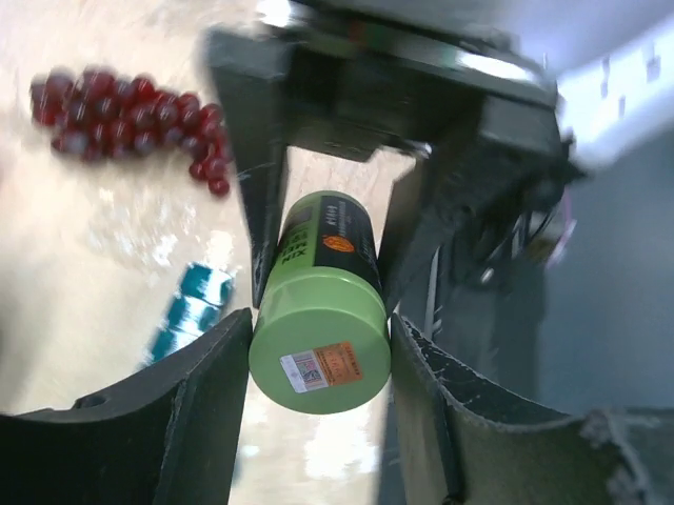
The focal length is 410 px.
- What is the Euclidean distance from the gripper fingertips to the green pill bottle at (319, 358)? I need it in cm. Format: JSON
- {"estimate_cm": 1.5}
